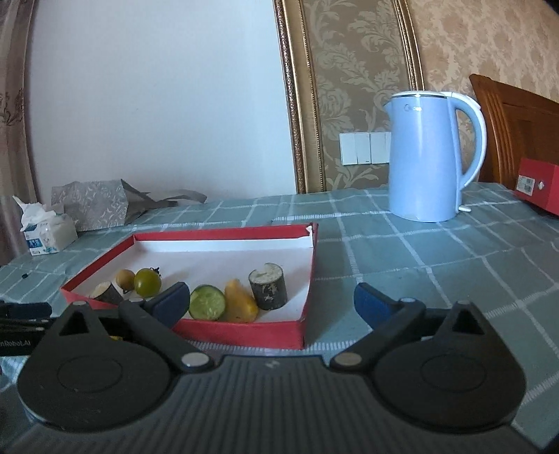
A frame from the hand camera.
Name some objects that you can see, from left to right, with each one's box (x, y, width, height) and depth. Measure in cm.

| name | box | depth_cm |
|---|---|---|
| gray patterned bag | [51, 180, 155, 52] | 56.8 |
| red cardboard box | [61, 224, 257, 125] | 37.5 |
| yellow fruit | [115, 269, 20, 23] | 29.8 |
| green tomato | [134, 268, 28, 30] | 28.3 |
| green cucumber piece | [189, 285, 37, 36] | 21.1 |
| yellow fruit | [220, 279, 39, 44] | 23.0 |
| white wall switch | [339, 133, 19, 32] | 69.5 |
| white wall switch | [354, 132, 17, 32] | 67.6 |
| white wall switch | [370, 132, 21, 32] | 67.3 |
| blue electric kettle | [385, 91, 102, 131] | 39.8 |

